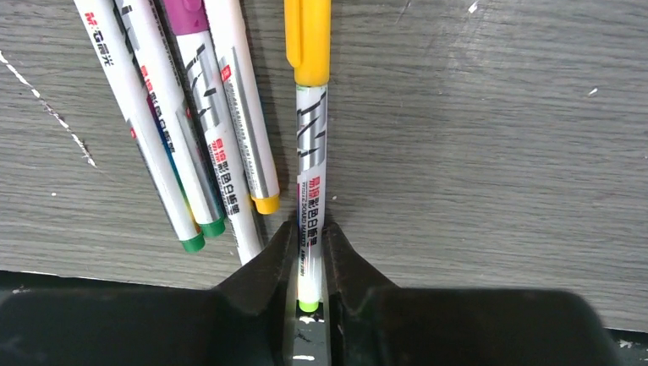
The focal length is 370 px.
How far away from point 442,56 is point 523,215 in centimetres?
7.2

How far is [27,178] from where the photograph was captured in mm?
144

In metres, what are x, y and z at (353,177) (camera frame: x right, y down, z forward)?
(0.011, -0.002, 0.138)

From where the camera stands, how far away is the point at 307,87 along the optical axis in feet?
0.364

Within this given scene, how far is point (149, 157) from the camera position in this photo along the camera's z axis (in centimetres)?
12.7

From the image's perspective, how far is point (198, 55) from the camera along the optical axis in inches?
4.32

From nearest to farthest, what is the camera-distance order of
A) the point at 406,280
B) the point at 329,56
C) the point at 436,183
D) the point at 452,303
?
the point at 452,303 < the point at 329,56 < the point at 436,183 < the point at 406,280

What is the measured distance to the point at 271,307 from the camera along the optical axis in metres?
0.066

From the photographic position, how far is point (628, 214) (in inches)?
5.57

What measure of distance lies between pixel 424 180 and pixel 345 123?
0.122 feet

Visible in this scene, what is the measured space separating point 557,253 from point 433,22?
0.108 m

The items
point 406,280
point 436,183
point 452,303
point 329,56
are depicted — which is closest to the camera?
point 452,303

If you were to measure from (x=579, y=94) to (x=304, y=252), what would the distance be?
10.9 cm

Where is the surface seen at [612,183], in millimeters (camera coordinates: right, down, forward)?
(106, 0, 136)

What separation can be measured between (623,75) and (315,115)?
9.8 centimetres

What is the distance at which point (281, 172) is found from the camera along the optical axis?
0.138m

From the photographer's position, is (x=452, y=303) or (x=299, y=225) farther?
(x=299, y=225)

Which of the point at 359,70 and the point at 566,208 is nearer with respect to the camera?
the point at 359,70

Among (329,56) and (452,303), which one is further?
(329,56)

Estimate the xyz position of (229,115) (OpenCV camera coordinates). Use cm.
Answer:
(-3.1, -2.3, 12.1)

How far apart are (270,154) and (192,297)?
95mm

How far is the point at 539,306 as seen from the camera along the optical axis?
3.4 cm

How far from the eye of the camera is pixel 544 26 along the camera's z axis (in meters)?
0.111
